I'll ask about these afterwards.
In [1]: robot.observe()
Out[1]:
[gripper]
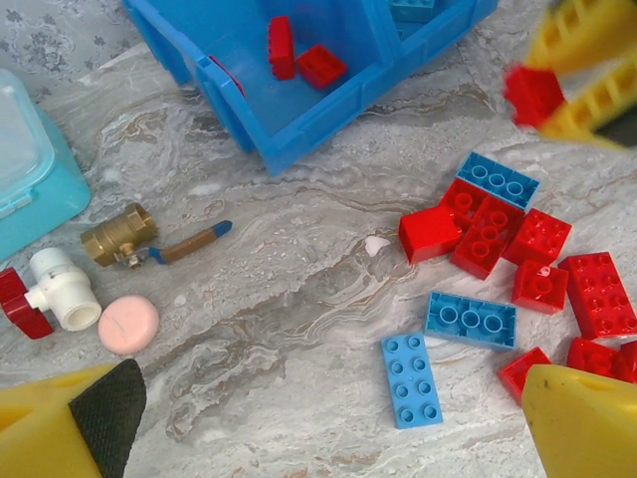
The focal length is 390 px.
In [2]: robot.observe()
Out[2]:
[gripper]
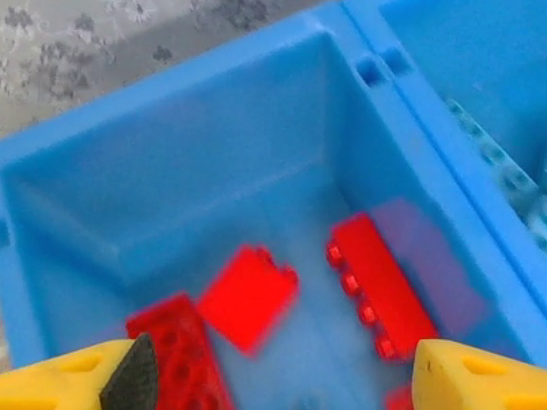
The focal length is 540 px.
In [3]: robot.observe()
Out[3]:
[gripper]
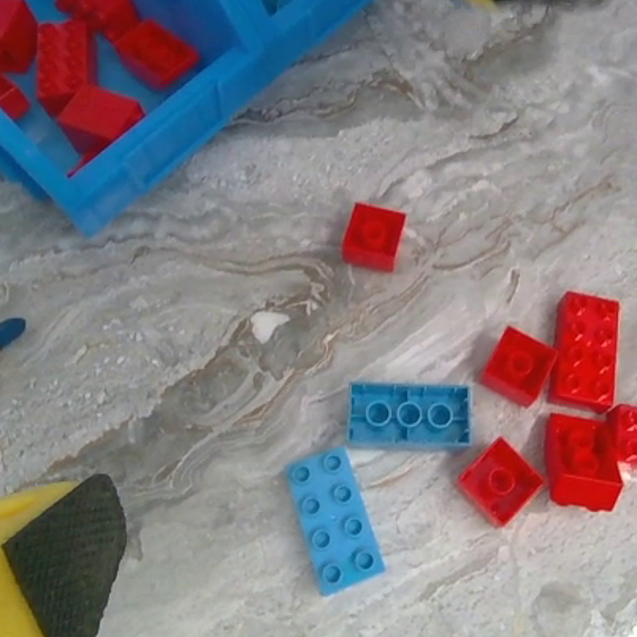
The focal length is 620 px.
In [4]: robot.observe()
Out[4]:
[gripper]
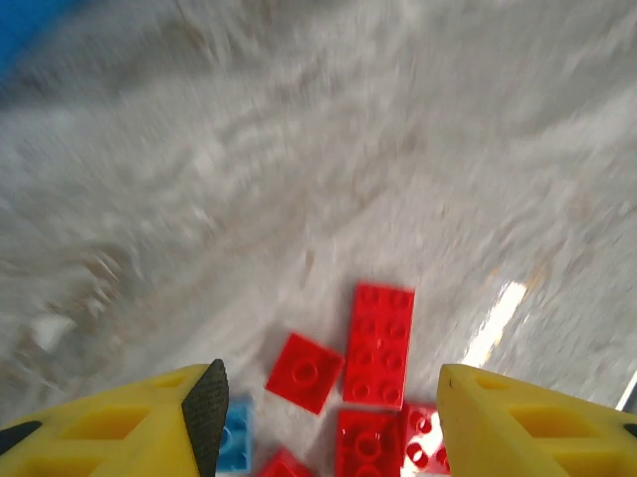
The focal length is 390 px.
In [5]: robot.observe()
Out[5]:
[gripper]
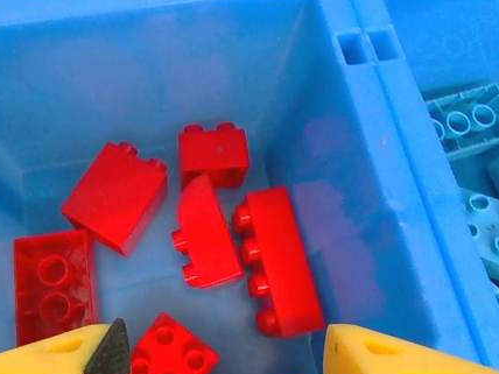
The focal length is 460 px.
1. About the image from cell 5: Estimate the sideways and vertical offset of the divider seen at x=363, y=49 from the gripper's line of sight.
Right by 1.7in; up by 1.8in
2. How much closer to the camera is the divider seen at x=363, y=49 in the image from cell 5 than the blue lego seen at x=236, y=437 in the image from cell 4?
2.0in
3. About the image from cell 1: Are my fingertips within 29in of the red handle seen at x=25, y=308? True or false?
True
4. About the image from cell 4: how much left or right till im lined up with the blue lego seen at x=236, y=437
Left by 1.8in
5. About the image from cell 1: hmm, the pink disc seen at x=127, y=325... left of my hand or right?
Left
